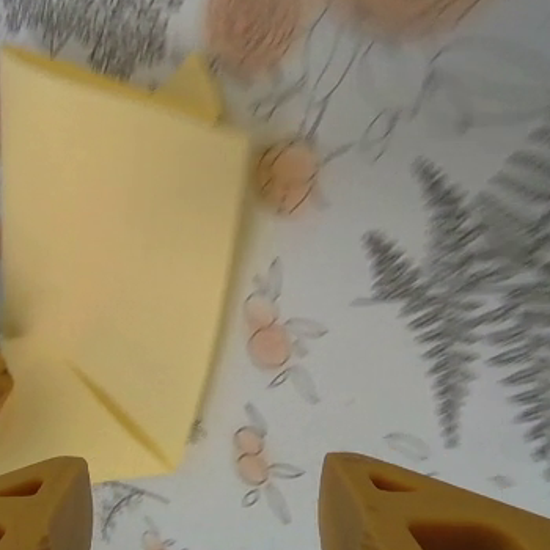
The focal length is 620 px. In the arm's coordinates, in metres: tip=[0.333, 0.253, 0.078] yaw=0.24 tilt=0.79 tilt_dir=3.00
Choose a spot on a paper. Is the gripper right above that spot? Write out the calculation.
Paper: at (115, 247)
Going straight down, the gripper lands at: (397, 372)
Error right in the picture ≈ -0.082 m
Error up in the picture ≈ 0.021 m
Picture right, in the arm's axes = (cos(yaw), sin(yaw)) = (cos(0.24), sin(0.24)) = (0.971, 0.238)
Picture up, in the arm's axes = (-sin(yaw), cos(yaw)) = (-0.238, 0.971)
Move = error right · picture right + error up · picture up = -0.082 · (0.971, 0.238) + 0.021 · (-0.238, 0.971) = (-0.085, 0.001) m
New position = tip + move = (0.333, 0.253) + (-0.085, 0.001) = (0.248, 0.254) m
Length of the move = √((-0.085)² + 0.001²) = 0.085 m
Lined up (within 0.02 m)? 0.085 ≥ 0.02, so no
